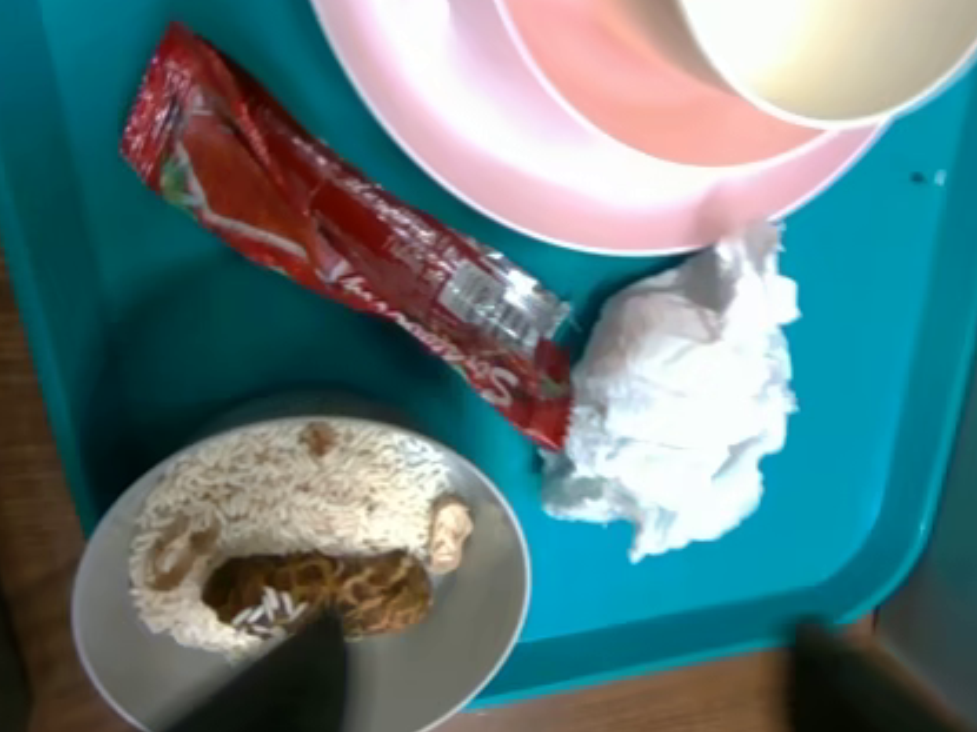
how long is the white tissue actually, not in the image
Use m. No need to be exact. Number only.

0.09

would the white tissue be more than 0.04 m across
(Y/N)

Y.

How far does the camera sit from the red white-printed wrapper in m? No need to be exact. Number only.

0.19

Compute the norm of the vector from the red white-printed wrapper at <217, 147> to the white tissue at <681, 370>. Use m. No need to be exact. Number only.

0.13

